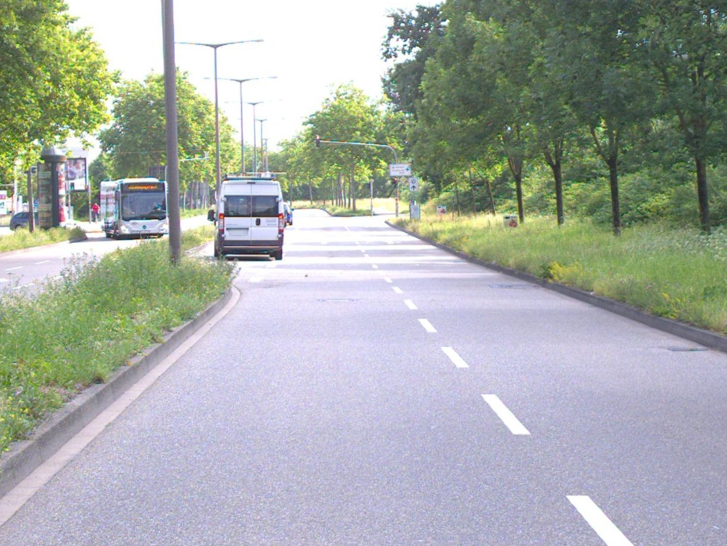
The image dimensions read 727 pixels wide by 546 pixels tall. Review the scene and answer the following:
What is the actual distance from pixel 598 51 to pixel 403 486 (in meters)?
35.1

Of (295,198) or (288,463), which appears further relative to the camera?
(295,198)

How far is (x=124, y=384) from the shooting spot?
15.8 meters

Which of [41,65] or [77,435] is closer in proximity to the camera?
[77,435]

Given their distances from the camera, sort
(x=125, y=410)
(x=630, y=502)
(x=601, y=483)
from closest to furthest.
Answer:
(x=630, y=502)
(x=601, y=483)
(x=125, y=410)

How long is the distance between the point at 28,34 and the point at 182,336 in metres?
41.0

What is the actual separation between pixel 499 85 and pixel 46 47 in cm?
1695

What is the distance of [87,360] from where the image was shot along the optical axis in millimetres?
16290

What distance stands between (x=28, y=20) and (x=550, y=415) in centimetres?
4707

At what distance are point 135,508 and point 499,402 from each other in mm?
6179

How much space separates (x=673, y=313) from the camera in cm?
2716

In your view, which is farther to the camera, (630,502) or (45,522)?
(630,502)

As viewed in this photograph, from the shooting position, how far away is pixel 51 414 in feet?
40.9

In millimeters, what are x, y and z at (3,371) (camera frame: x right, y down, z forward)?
(-2626, 711, 14731)

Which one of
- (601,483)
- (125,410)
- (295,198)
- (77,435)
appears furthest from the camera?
(295,198)

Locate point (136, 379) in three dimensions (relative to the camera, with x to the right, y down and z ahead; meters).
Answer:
(-1.86, 0.86, 16.57)

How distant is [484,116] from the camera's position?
79896 mm

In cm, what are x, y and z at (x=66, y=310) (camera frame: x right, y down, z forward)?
(-297, 38, 2028)

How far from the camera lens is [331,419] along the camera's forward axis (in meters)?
14.7

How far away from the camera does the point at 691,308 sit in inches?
1037

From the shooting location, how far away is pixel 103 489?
11.0 meters

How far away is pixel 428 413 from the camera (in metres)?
15.2

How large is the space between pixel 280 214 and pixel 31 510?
52768 mm
